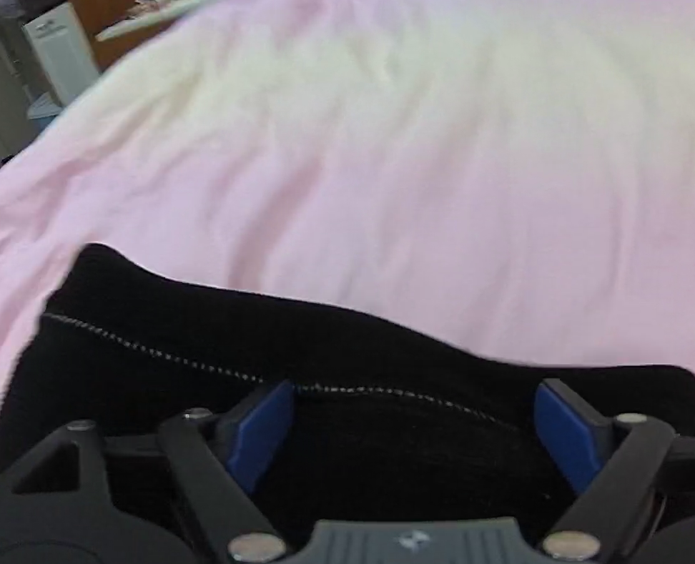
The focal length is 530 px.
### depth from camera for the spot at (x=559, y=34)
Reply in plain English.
The spot at (x=559, y=34) sits about 36.8 centimetres away.

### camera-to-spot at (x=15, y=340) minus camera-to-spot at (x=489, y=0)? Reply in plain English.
-13.8 centimetres.

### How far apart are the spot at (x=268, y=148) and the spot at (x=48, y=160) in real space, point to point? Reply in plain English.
That's roughly 25.8 centimetres.

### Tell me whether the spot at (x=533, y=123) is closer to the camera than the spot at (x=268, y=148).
Yes.

